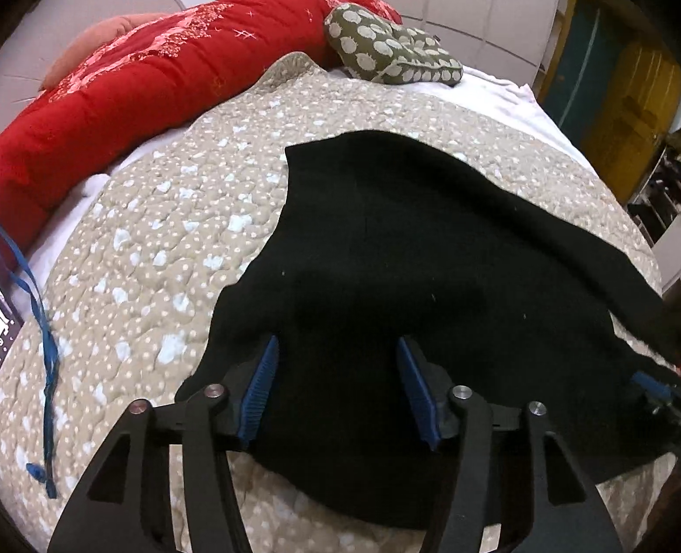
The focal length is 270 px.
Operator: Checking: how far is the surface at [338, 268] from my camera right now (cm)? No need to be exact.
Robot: Around 14 centimeters
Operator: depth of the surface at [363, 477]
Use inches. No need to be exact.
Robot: Around 4 inches
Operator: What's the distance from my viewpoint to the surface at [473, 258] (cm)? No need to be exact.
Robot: Around 16 centimeters
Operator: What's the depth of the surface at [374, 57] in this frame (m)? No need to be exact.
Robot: Around 0.38 meters
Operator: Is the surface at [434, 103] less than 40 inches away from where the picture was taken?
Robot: Yep
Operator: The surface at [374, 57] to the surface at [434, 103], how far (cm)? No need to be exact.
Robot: Around 15 centimeters
